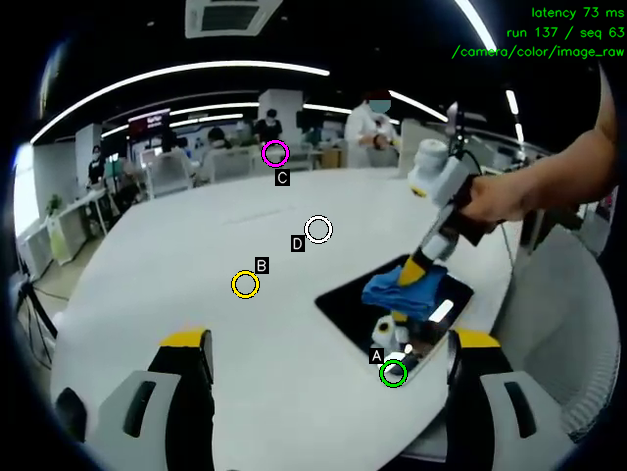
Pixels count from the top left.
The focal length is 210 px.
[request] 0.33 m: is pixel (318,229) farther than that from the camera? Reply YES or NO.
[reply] YES
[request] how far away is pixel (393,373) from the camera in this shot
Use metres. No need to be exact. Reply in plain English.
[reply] Seen from the camera, pixel (393,373) lies at a depth of 0.18 m.
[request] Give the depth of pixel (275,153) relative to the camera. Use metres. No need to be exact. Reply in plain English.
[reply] The z-distance from the camera to pixel (275,153) is 2.80 m.
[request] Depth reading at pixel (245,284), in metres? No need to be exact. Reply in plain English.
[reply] From where the picture was taken, pixel (245,284) is about 0.31 m away.
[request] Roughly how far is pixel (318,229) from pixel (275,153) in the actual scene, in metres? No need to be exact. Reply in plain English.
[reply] The vector from pixel (318,229) to pixel (275,153) has a length of 2.70 m.
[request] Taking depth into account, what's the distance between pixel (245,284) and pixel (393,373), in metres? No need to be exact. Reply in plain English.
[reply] The distance separating pixel (245,284) and pixel (393,373) is roughly 0.25 m.
